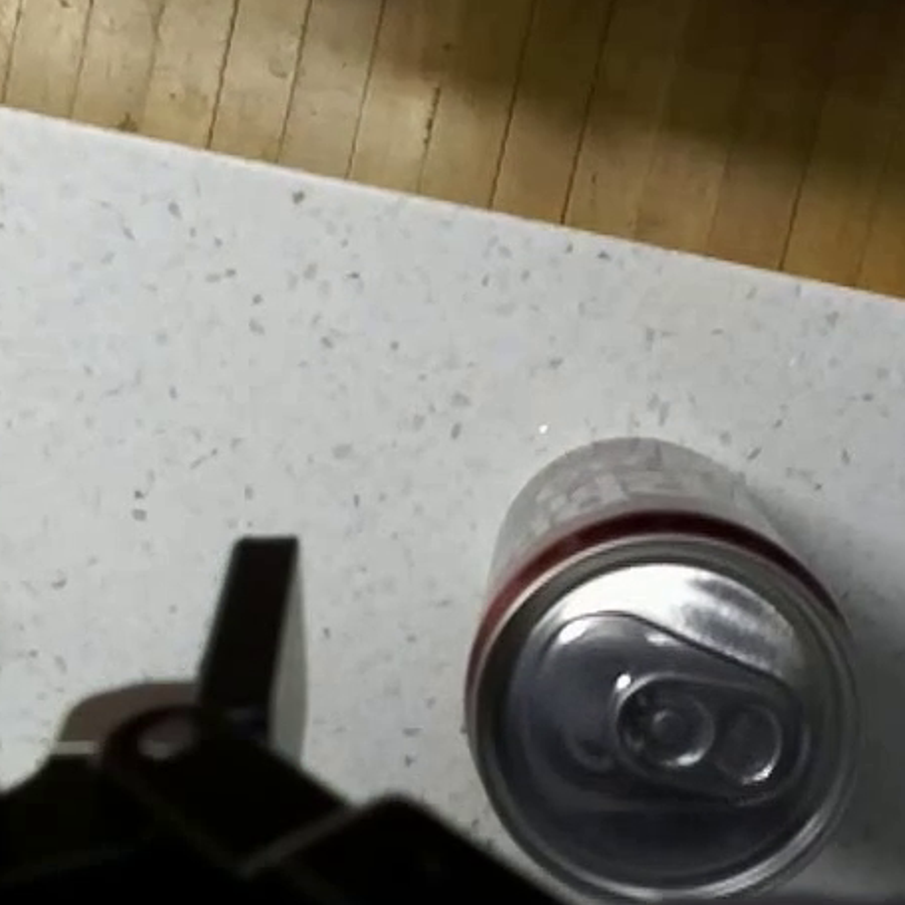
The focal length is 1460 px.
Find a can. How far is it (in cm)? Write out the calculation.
Position in the image: (659, 709)
Edges: (468, 678), (849, 657)
Apparent span = sqrt((849 - 468)**2 + (678 - 657)**2) = 382 px
True span ~ 5.4 cm
Depth = focal length * true span / apparent span = 1460 * 5.4 / 382 = 20.6 cm
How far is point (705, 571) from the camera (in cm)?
20.6
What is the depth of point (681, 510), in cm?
21.7
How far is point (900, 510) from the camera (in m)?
0.306
